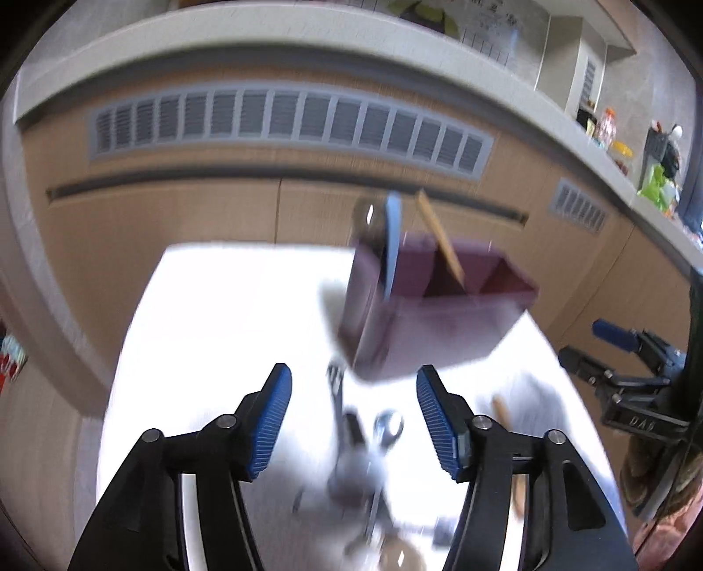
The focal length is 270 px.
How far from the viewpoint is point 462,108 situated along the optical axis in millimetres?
276

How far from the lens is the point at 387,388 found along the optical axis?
0.773 ft

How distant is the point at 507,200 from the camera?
38.6cm

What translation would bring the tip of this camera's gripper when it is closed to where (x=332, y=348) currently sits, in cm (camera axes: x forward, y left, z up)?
(12.7, 1.9, -1.5)

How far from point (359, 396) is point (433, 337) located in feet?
0.270

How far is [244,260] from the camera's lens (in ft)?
1.079

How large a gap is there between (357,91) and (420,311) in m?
0.265

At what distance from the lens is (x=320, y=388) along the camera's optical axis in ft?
0.731

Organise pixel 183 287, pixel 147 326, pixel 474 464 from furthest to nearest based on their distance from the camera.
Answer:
pixel 183 287, pixel 147 326, pixel 474 464

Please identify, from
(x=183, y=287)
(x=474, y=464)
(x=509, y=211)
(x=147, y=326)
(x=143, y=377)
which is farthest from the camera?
(x=509, y=211)

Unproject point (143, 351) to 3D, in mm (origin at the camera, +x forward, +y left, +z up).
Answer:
(198, 200, -52)

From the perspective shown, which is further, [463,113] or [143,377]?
[463,113]

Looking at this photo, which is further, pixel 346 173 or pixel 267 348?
pixel 346 173

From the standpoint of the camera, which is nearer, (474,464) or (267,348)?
(474,464)

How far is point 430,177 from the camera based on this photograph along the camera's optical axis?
344 millimetres

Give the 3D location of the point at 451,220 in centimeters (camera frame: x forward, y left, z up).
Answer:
(39.8, -15.9, 12.2)

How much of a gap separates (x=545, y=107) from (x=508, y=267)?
0.275 m

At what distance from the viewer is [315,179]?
0.330 m

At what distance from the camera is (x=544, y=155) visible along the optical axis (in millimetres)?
329

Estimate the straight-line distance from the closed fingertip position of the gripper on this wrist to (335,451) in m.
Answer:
0.099

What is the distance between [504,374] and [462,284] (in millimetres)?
131

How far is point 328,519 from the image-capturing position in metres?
0.140

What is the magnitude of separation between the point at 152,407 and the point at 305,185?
307 millimetres

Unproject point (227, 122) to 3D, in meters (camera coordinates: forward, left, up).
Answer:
(0.245, 0.147, 0.206)

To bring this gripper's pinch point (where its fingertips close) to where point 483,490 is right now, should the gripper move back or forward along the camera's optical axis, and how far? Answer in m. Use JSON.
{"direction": "back", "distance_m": 0.085}

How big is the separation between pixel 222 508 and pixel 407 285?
242mm

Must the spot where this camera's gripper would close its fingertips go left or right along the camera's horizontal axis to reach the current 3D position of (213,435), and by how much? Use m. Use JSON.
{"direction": "left", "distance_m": 0.040}
